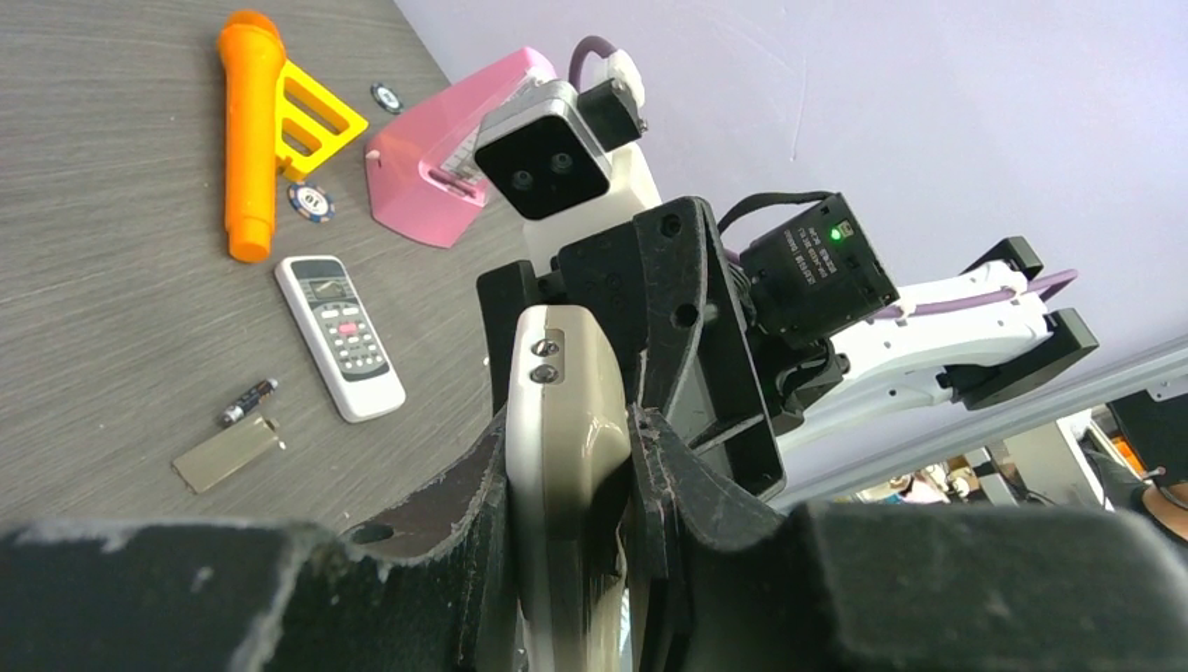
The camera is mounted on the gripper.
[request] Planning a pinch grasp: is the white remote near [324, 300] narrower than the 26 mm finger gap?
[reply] no
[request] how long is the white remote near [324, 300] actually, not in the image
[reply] Measured end to end, the white remote near [324, 300] is approximately 133 mm.
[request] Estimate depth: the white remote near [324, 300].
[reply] The white remote near [324, 300] has a depth from the camera of 453 mm.
